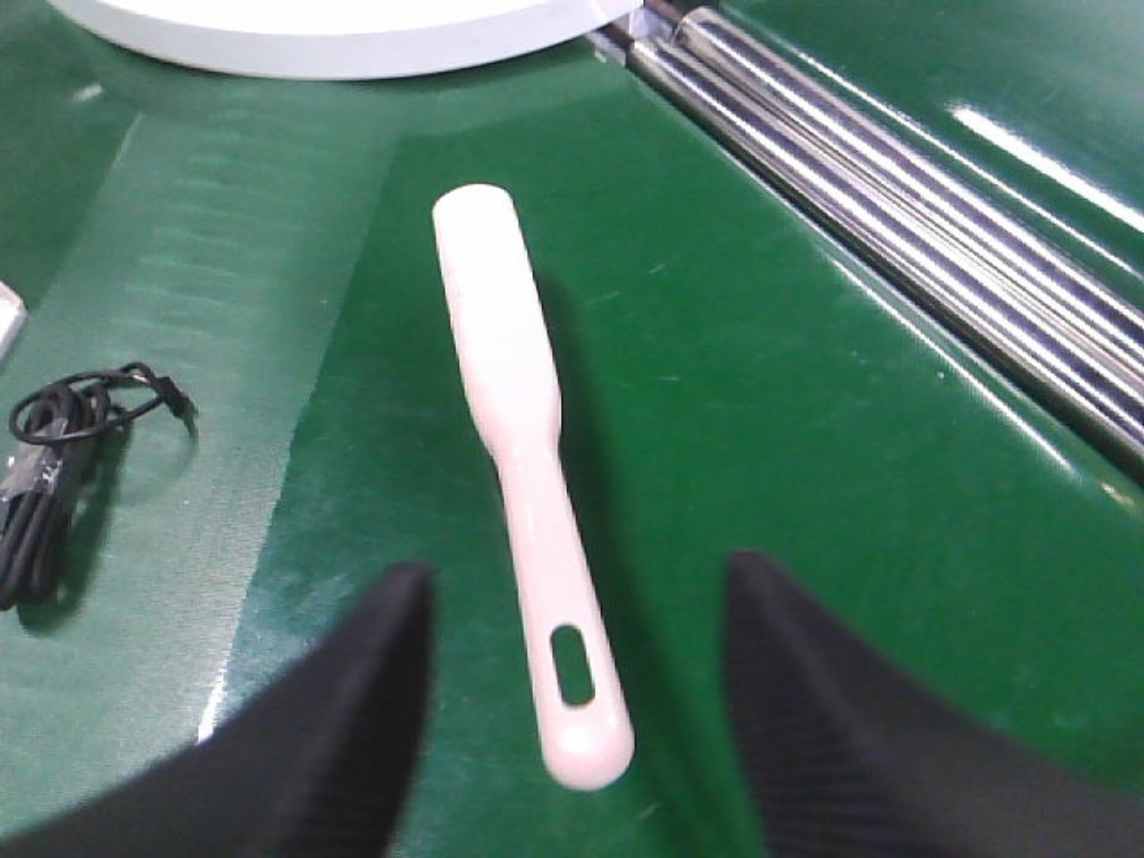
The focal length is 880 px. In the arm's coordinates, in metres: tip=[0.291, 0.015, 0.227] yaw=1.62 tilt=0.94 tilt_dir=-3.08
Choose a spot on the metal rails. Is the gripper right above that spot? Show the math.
Metal rails: pixel (892, 215)
Going straight down, the gripper lands at: (570, 795)
Offset right in the image ≈ 0.173 m
Offset up in the image ≈ 0.306 m
Image right, in the arm's axes = (cos(yaw), sin(yaw)) = (cos(1.62), sin(1.62)) = (-0.049, 0.999)
Image up, in the arm's axes = (-sin(yaw), cos(yaw)) = (-0.999, -0.049)
Move = offset right * image right + offset up * image up = 0.173 * (-0.049, 0.999) + 0.306 * (-0.999, -0.049) = (-0.314, 0.158) m
Target = tip + move = (0.291, 0.015) + (-0.314, 0.158) = (-0.023, 0.173) m
Distance to move = sqrt((-0.314)^2 + 0.158^2) = 0.352 m
Lined up (within 0.02 m)? 0.352 >= 0.02, so no
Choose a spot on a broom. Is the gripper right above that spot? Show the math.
Broom: pixel (506, 383)
Going straight down, the gripper lands at: (570, 795)
Offset right in the image ≈ -0.026 m
Offset up in the image ≈ 0.155 m
Image right, in the arm's axes = (cos(yaw), sin(yaw)) = (cos(1.62), sin(1.62)) = (-0.049, 0.999)
Image up, in the arm's axes = (-sin(yaw), cos(yaw)) = (-0.999, -0.049)
Move = offset right * image right + offset up * image up = -0.026 * (-0.049, 0.999) + 0.155 * (-0.999, -0.049) = (-0.154, -0.034) m
Target = tip + move = (0.291, 0.015) + (-0.154, -0.034) = (0.137, -0.019) m
Distance to move = sqrt((-0.154)^2 + (-0.034)^2) = 0.158 m
Lined up (within 0.02 m)? 0.158 >= 0.02, so no
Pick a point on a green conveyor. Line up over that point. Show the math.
Green conveyor: pixel (771, 535)
Going straight down, the gripper lands at: (570, 795)
Offset right in the image ≈ 0.085 m
Offset up in the image ≈ 0.115 m
Image right, in the arm's axes = (cos(yaw), sin(yaw)) = (cos(1.62), sin(1.62)) = (-0.049, 0.999)
Image up, in the arm's axes = (-sin(yaw), cos(yaw)) = (-0.999, -0.049)
Move = offset right * image right + offset up * image up = 0.085 * (-0.049, 0.999) + 0.115 * (-0.999, -0.049) = (-0.119, 0.079) m
Target = tip + move = (0.291, 0.015) + (-0.119, 0.079) = (0.172, 0.094) m
Distance to move = sqrt((-0.119)^2 + 0.079^2) = 0.143 m
Lined up already (within 0.02 m)? 0.143 >= 0.02, so no
